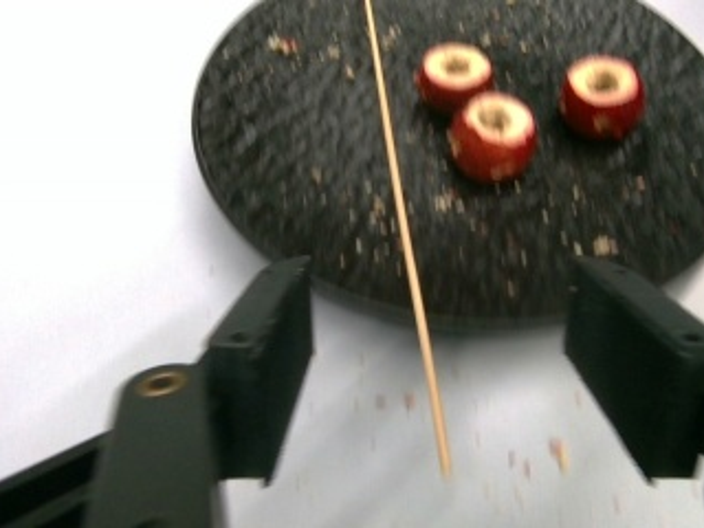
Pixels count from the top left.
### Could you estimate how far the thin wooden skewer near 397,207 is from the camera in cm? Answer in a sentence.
The camera is 16.8 cm from the thin wooden skewer near 397,207.

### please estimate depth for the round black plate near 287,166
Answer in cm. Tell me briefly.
17.5 cm.

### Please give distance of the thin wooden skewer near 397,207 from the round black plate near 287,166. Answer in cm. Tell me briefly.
They're about 4.3 cm apart.

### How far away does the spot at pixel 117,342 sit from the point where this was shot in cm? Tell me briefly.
It's about 16.1 cm away.

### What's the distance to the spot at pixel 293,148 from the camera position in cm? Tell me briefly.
It's 18.2 cm away.

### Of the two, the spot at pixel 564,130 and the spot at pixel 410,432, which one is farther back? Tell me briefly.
The farther one is the spot at pixel 564,130.

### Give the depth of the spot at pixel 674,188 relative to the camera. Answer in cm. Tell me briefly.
Approximately 16.1 cm.

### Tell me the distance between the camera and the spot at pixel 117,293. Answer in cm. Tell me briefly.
The depth is 17.0 cm.

